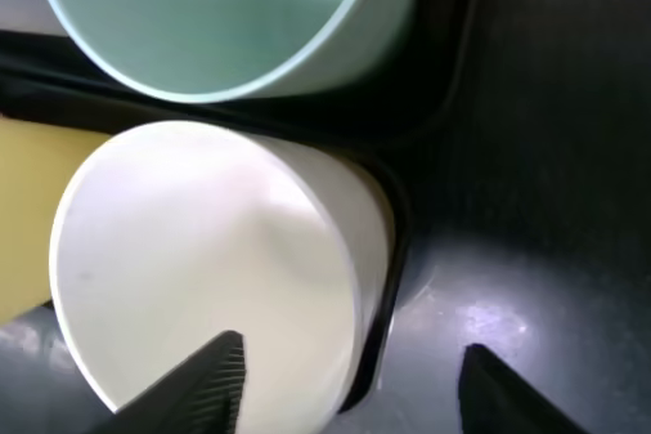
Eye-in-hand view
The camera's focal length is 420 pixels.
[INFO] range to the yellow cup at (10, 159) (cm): 12.0
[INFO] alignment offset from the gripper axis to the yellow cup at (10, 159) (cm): 9.9 to the left and 3.3 up
